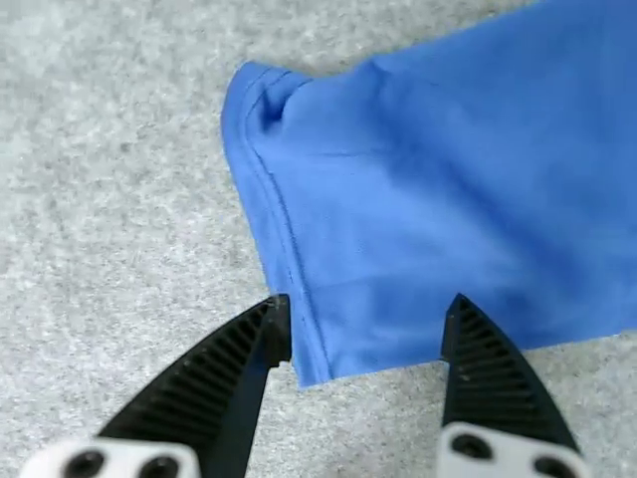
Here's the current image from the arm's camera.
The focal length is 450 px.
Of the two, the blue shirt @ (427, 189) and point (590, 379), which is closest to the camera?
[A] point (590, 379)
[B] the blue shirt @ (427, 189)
B
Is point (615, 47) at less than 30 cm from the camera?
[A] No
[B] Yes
B
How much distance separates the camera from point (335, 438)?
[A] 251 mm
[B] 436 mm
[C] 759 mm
A
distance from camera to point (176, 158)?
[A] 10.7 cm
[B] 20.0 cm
B
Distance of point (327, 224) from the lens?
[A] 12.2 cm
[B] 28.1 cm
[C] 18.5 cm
C
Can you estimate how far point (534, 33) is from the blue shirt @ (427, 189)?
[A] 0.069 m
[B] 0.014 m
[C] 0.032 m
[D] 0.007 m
A
